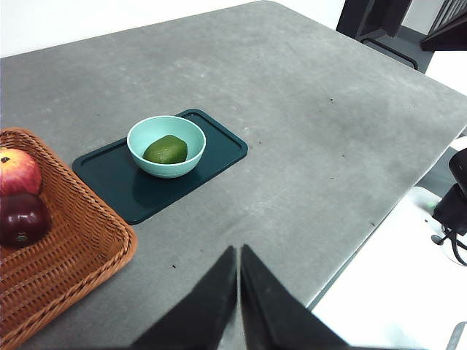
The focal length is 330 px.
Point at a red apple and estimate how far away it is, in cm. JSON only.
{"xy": [20, 171], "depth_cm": 41.6}
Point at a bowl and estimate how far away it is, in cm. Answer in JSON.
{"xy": [153, 127], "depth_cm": 55.1}
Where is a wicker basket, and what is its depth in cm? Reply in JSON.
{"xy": [90, 243], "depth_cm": 42.6}
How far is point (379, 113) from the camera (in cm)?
76.5
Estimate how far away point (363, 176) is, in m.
0.611
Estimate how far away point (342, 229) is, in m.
0.518
